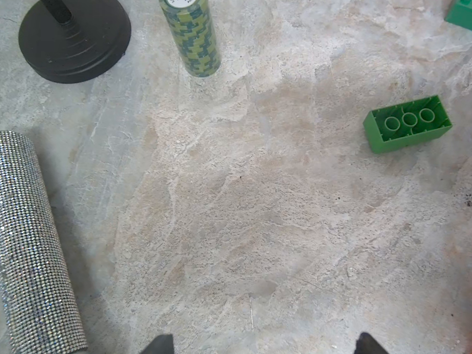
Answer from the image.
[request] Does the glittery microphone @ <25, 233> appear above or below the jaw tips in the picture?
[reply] above
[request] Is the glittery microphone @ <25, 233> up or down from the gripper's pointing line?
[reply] down
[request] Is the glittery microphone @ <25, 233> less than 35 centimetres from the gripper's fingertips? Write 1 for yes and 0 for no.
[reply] 1
